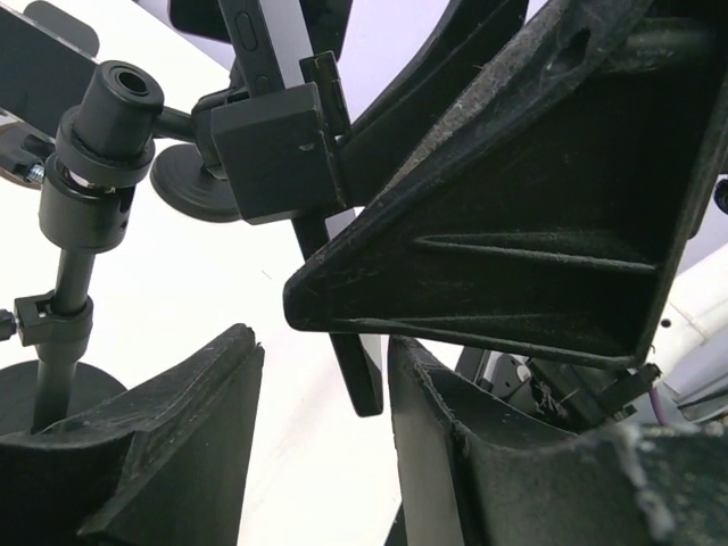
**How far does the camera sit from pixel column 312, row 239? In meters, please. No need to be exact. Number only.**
0.12

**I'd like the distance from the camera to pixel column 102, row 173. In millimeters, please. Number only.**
136

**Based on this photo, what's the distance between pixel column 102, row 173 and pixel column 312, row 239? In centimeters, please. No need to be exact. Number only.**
7

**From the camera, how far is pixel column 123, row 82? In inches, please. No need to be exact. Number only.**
5

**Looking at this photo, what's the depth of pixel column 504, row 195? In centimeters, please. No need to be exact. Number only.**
10

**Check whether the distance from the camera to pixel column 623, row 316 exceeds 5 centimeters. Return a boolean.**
true

